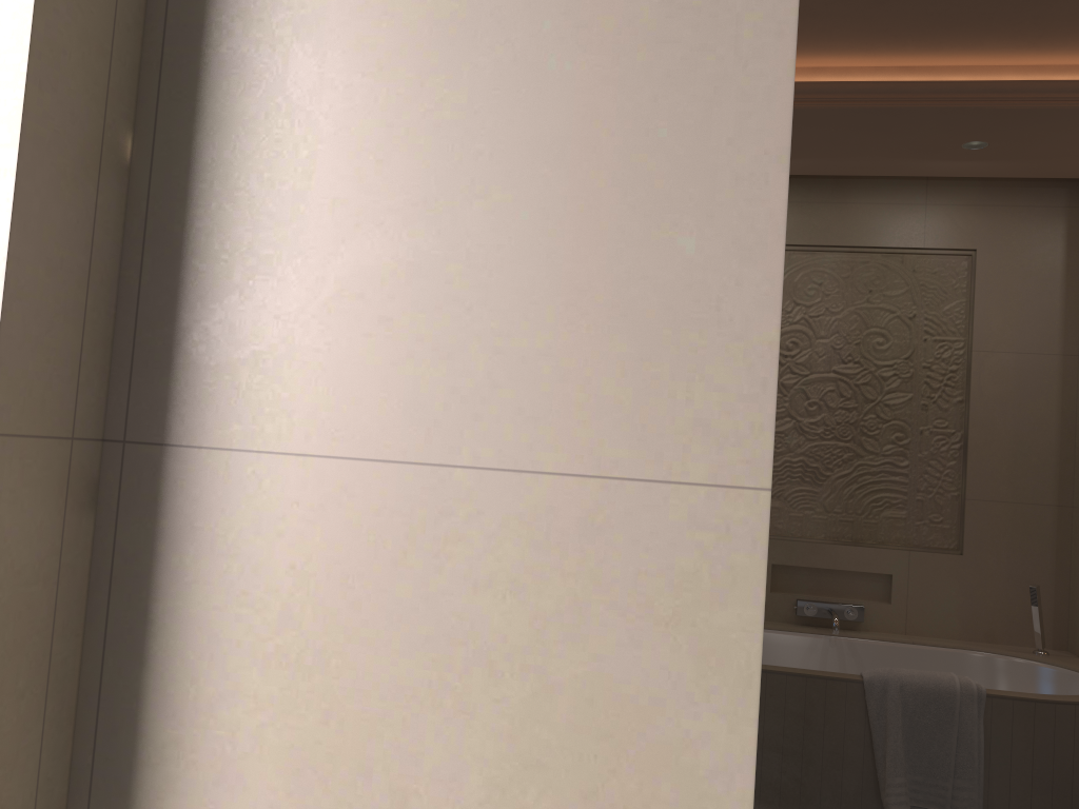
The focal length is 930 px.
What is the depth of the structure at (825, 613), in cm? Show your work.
Edge pixels: (795, 613), (863, 619)
Physical size ~ 28.9 cm
Size in pixels = sqrt((863 - 795)**2 + (619 - 613)**2) = 68 px
Distance = focal length * physical size / size in pixels = 930 * 28.9 / 68 = 395.2 cm
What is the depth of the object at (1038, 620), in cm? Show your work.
Edge pixels: (1033, 585), (1041, 655)
Physical size ~ 28.3 cm
Size in pixels = sqrt((1041 - 1033)**2 + (655 - 585)**2) = 70 px
Distance = focal length * physical size / size in pixels = 930 * 28.3 / 70 = 376.0 cm
